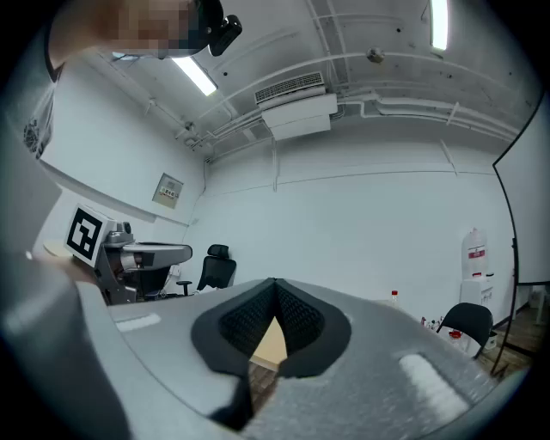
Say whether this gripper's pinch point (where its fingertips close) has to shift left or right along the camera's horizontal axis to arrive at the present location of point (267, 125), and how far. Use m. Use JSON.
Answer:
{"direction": "left", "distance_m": 0.108}

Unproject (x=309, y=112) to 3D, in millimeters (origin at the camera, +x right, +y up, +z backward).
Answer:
(403, 1248, -1298)

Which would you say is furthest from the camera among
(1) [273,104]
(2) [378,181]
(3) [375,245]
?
(1) [273,104]

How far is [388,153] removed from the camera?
48.40 inches

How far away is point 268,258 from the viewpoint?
58.31 inches

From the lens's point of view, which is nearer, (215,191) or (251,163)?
(251,163)

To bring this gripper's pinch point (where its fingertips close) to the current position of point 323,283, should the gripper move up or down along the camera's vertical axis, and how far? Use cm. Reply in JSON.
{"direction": "down", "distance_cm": 61.0}

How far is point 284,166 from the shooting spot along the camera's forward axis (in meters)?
1.813

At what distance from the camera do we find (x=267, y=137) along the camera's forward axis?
76.32 inches

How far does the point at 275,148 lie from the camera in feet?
6.123

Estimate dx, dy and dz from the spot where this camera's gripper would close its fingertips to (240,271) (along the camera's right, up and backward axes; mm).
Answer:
(-461, -665, -1476)

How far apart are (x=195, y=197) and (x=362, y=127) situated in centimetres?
313.2

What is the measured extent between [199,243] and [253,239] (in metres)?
1.161

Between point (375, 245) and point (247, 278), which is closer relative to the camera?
point (375, 245)

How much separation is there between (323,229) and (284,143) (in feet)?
4.982

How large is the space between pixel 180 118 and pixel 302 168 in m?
2.143

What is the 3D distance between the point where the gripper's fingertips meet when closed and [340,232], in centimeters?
131.7

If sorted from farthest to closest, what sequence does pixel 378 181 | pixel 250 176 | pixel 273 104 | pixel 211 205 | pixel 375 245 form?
pixel 211 205 → pixel 250 176 → pixel 273 104 → pixel 378 181 → pixel 375 245

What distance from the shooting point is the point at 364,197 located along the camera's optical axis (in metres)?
1.233

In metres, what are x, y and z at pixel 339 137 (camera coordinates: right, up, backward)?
(0.895, 1.126, -1.590)

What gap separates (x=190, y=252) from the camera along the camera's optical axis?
17.5 centimetres

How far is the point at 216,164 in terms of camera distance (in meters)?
2.634

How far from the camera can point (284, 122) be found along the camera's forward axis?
1485 millimetres

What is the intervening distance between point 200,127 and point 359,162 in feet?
8.641

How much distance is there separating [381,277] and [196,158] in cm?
344.5

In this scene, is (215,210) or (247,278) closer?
(247,278)

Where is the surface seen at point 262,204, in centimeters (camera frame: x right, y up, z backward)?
(-18.7, 16.1, -175.9)
